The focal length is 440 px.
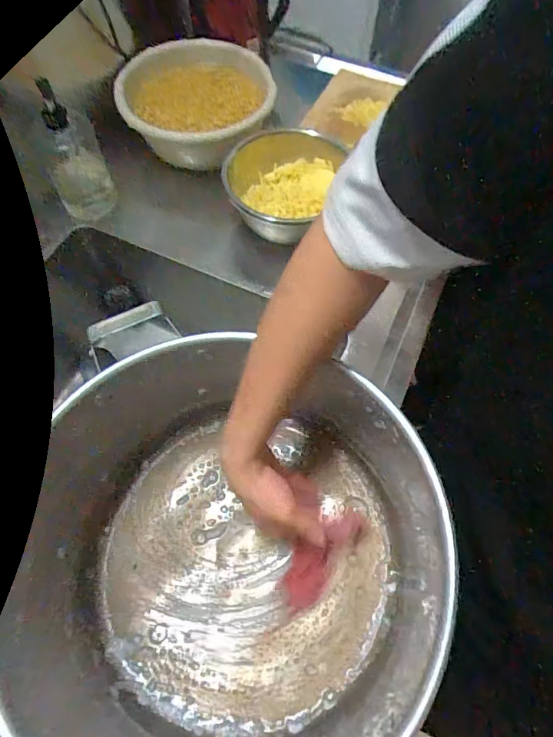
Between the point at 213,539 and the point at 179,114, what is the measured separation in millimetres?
705

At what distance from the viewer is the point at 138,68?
737 millimetres

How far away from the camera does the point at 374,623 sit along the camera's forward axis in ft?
1.519

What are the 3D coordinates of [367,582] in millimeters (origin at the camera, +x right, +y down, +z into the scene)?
(101, 237, 484)

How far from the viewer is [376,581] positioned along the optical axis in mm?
482

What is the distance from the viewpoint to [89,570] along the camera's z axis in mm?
500

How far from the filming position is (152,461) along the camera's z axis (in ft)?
1.855

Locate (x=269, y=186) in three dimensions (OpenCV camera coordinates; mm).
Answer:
(-13, -320, 769)

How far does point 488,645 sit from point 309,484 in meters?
0.232

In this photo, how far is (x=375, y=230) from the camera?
0.281 meters

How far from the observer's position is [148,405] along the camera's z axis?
576mm

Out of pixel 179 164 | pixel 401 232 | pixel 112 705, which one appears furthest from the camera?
pixel 179 164

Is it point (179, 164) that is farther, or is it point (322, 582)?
point (179, 164)

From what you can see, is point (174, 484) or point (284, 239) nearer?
point (174, 484)

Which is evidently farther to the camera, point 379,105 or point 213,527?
point 379,105

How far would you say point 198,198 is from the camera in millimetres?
786

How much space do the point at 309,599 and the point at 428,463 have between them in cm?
23.0

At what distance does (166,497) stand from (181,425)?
0.303 ft

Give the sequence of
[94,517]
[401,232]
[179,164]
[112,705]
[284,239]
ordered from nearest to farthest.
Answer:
[401,232]
[112,705]
[94,517]
[284,239]
[179,164]

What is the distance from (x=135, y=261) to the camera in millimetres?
791

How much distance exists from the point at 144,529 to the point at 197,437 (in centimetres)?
12.7

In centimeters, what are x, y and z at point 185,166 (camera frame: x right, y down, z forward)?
(-16.2, -35.8, 77.6)

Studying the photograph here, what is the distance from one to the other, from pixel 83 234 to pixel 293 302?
1.859 ft
